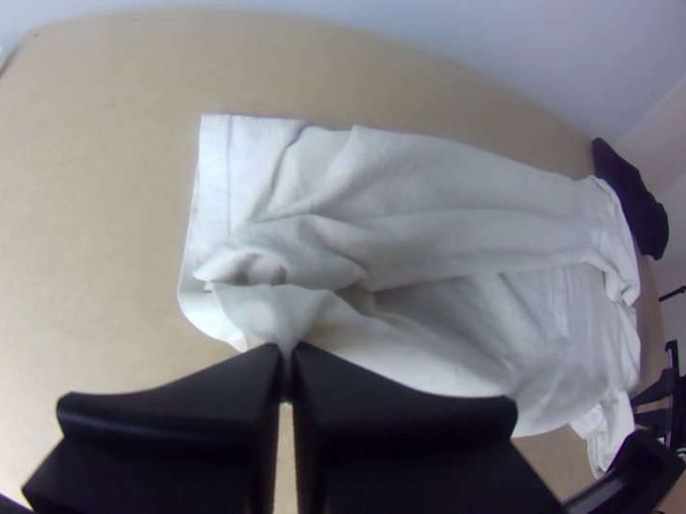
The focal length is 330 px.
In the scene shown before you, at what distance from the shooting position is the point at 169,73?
0.230 m

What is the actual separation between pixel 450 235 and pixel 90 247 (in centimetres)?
25.0

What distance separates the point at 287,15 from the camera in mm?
329

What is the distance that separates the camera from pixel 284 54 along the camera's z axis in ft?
0.945

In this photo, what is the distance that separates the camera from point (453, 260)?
0.788ft

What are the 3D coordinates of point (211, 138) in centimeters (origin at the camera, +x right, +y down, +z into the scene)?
(-8.9, -8.4, 20.4)

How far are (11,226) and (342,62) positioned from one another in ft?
1.134

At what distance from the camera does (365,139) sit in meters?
0.226

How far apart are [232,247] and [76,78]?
0.241m

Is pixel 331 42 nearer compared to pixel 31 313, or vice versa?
pixel 31 313

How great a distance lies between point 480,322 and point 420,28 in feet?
1.626

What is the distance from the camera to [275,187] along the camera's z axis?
0.199 m

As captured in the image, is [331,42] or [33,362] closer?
[33,362]

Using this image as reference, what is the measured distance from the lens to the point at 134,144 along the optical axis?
19.4 centimetres

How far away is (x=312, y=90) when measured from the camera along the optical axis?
0.906ft

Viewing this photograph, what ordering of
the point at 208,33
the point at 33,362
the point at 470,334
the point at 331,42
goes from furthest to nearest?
the point at 331,42 → the point at 208,33 → the point at 470,334 → the point at 33,362

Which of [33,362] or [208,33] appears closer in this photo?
[33,362]

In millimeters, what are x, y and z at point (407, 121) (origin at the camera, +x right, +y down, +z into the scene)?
(68, -134, 306)

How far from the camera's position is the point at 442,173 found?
26.6 cm

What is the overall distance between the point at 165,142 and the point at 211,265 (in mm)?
107

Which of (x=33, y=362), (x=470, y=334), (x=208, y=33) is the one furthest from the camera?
(x=208, y=33)

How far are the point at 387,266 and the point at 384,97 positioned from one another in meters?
0.197

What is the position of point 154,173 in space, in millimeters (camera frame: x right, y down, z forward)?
(-125, -58, 191)
